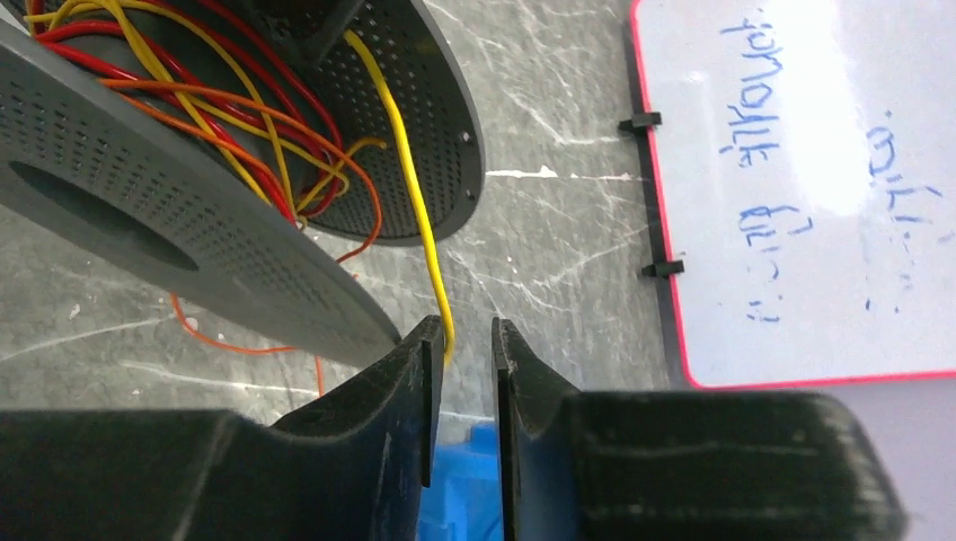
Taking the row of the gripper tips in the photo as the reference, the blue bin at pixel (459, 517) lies below it.
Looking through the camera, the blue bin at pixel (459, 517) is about 277 mm away.
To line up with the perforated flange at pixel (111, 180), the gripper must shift left.
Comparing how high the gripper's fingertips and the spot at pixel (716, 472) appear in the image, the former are higher.
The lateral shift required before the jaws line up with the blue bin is 10 mm to the left.
